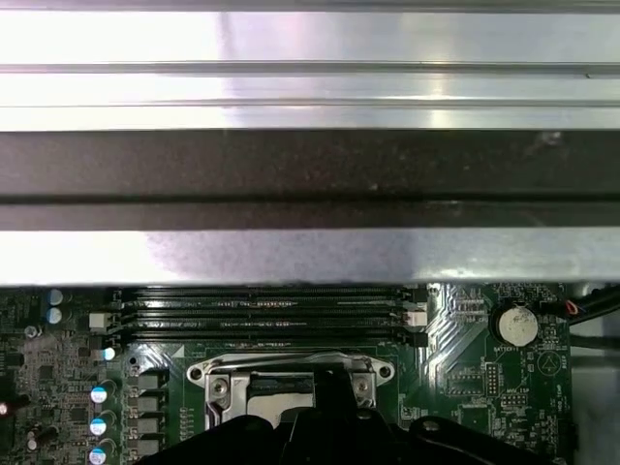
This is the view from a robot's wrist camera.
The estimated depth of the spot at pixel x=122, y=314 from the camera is 7.2in.
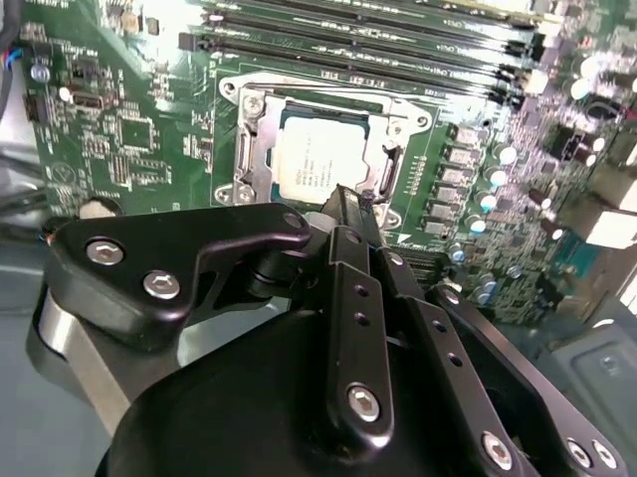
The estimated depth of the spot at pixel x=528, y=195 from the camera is 8.3in.
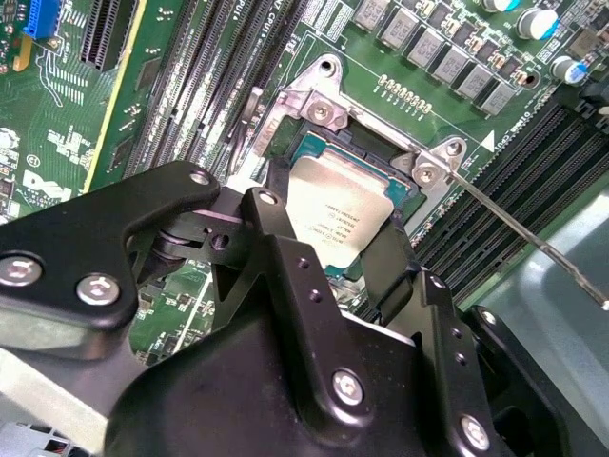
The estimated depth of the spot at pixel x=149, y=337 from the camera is 8.0in.
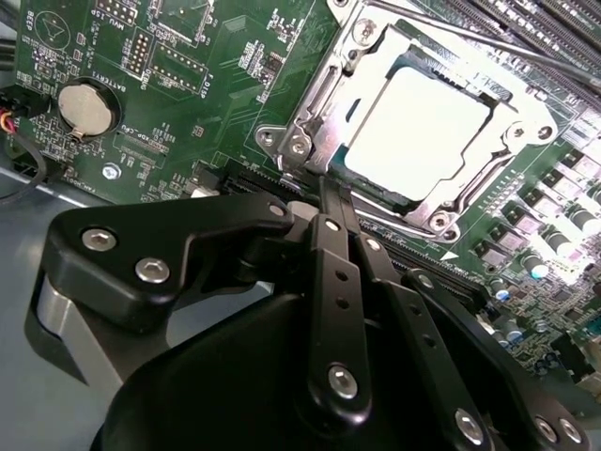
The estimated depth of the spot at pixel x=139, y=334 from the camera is 2.7in.
